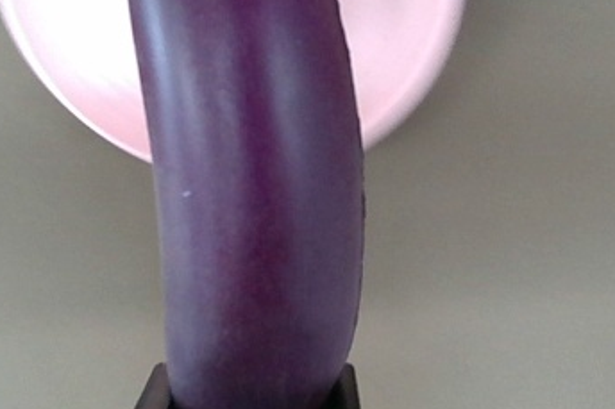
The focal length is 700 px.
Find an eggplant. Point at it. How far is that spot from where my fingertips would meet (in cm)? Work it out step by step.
Where the fingertips would meet: at (251, 403), depth ≈ 16.4 cm
Eggplant: at (236, 18), depth ≈ 11.1 cm
Ahead = object depth - fingertip depth = 11.1 - 16.4 = -5.3 cm
Right of the fingertips ≈ 0.1 cm
Down from the fingertips ≈ -8.2 cm
Total distance = sqrt(ahead^2 + right^2 + down^2) = sqrt((-5.3)^2 + 0.1^2 + (-8.2)^2) = 9.8 cm
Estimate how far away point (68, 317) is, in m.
0.42
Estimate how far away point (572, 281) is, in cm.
38.5
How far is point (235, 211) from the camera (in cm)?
11.9
